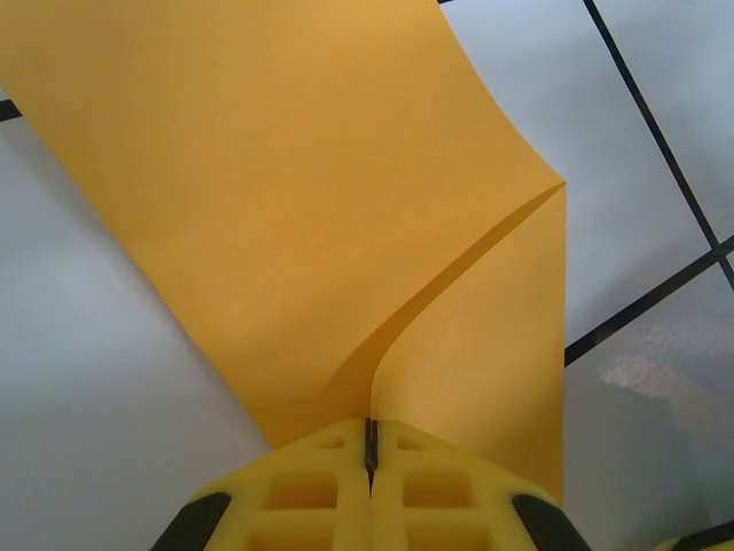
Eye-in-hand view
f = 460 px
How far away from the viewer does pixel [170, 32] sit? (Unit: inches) Pixel [170, 32] sits about 3.7 in away.
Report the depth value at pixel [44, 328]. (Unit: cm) It's 8.2 cm away.
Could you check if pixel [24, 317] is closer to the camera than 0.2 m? Yes
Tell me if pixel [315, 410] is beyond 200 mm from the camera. No
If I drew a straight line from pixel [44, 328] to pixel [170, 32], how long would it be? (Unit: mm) I'd say 65 mm.
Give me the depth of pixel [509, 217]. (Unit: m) It's 0.113 m away.
